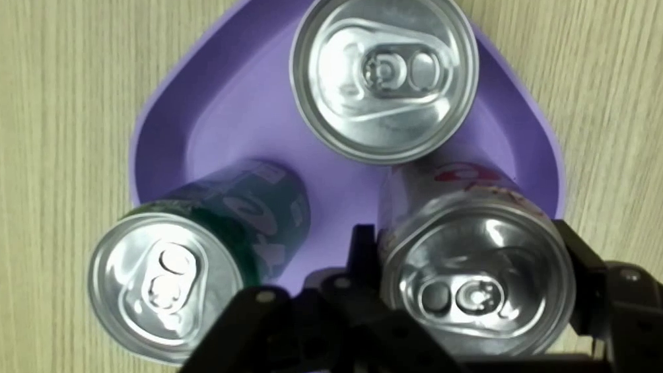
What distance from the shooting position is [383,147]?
149mm

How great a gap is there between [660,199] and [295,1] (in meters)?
0.211

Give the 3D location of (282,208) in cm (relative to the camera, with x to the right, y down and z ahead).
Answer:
(-2.2, 1.0, 21.9)

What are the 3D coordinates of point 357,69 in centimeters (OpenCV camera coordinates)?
(0.8, -3.4, 14.4)

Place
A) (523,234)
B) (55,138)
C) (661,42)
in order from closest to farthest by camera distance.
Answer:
(523,234)
(661,42)
(55,138)

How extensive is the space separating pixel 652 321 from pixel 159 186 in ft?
0.748

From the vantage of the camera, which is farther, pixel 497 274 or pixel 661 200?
pixel 661 200

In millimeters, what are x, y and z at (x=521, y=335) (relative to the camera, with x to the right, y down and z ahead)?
(53, 41, 129)

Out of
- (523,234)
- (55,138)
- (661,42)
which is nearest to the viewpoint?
(523,234)

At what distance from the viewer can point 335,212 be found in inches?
10.36

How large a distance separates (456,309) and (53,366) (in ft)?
0.914

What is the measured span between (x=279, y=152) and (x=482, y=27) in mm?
120

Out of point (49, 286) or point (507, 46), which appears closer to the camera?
point (507, 46)

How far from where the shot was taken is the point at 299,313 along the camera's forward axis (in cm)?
11.8

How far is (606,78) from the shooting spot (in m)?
0.233

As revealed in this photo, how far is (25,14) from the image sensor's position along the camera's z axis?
26.4 centimetres

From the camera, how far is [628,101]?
23.4 centimetres

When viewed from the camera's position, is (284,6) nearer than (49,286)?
Yes

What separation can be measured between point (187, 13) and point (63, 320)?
0.193m

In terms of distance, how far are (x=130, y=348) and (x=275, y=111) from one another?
0.135m

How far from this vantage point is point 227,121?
26.1cm

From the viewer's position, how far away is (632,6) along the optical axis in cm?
22.4

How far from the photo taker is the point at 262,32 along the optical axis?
9.43 inches
